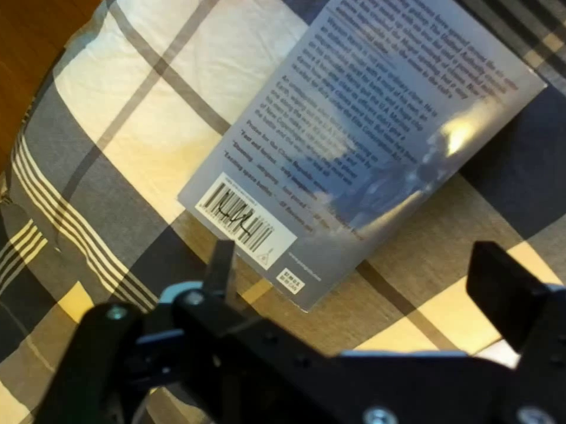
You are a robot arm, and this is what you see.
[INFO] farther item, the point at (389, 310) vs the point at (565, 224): point at (389, 310)
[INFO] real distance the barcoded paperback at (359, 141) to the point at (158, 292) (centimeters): 19.6
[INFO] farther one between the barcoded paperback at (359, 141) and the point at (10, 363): point at (10, 363)
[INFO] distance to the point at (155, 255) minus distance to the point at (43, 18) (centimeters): -91.4
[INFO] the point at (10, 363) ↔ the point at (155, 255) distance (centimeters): 38.7
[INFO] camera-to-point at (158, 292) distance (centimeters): 32.9
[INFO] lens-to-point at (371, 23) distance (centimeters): 21.3
